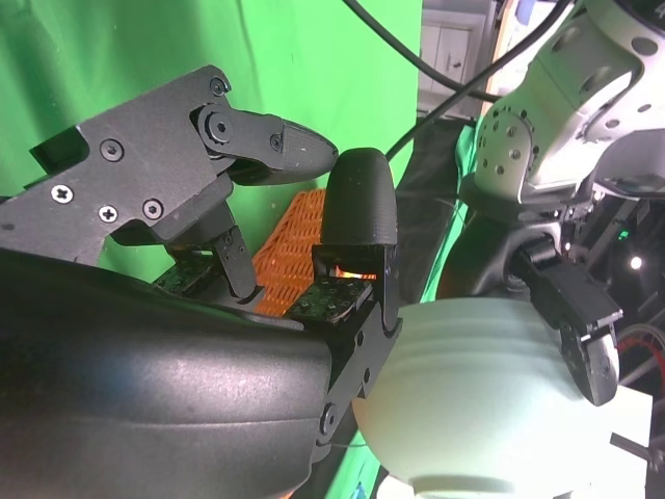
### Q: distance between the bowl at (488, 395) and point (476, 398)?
roughly 0.7 cm

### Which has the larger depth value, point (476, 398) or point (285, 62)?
point (285, 62)

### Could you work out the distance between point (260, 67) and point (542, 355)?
roughly 27.4 cm

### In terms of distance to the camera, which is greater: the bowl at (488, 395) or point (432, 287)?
point (432, 287)

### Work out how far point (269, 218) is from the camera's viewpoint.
roughly 37.2 cm

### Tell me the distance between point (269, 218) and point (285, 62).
roughly 13.3 cm

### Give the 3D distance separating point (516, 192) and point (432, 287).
roughly 85.2 cm

